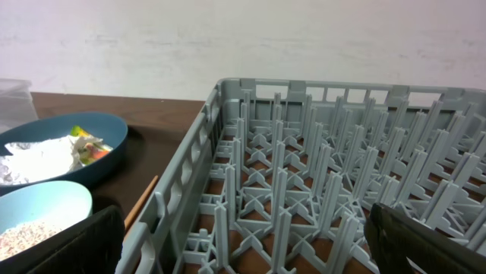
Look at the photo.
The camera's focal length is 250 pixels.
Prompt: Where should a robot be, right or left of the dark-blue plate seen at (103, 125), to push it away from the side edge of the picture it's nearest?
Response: left

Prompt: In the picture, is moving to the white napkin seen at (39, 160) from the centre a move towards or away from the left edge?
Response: towards

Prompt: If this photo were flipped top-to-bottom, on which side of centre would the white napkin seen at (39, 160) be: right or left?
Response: left

